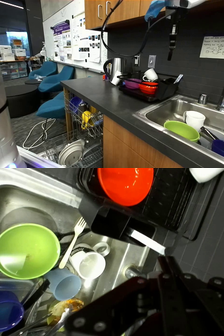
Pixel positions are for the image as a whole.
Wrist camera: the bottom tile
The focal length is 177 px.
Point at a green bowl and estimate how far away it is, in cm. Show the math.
Position in the image: (26, 251)
Endpoints: (26, 223), (26, 279)
Apparent span = 279 - 223 = 56 px
Real span ≈ 14.4 cm
Distance from the camera = focal length * real span / apparent span = 177 * 14.4 / 56 = 45.5 cm
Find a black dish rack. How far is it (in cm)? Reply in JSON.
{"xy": [166, 203], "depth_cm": 54.6}
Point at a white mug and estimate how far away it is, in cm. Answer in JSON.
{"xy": [86, 261], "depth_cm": 55.9}
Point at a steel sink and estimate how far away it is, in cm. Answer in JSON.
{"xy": [38, 186], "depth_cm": 36.4}
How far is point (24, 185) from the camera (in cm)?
35.0
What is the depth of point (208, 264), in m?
0.528
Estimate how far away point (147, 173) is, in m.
0.423
